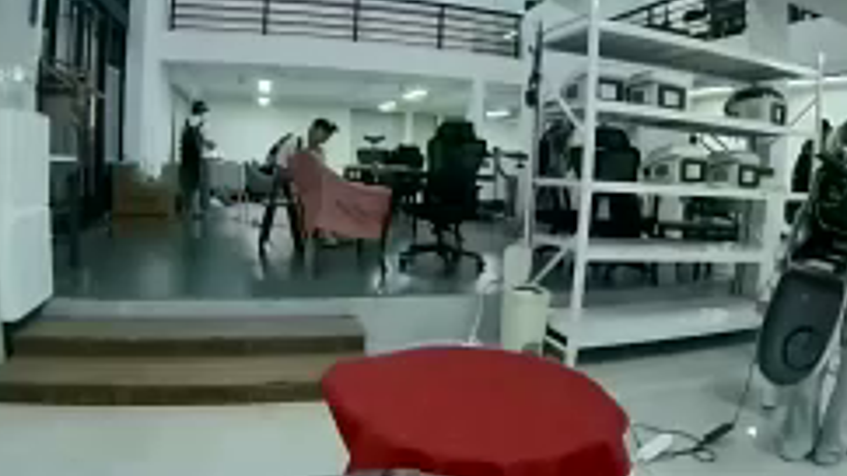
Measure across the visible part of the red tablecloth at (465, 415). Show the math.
Actual span ≈ 50.5 cm
Edges: (324, 392), (631, 443)
Span in the image = √((631 - 324)² + (443 - 392)²) = 311 px
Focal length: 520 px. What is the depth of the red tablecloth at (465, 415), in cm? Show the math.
Distance from the camera = focal length · actual span / span in the image = 520 · 50.5 / 311 = 84.4 cm
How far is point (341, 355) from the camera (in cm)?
251.4
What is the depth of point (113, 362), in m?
2.180
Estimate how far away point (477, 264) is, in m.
3.957
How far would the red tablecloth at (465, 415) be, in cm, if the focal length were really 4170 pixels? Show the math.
Distance from the camera = focal length · actual span / span in the image = 4170 · 50.5 / 311 = 677.1 cm
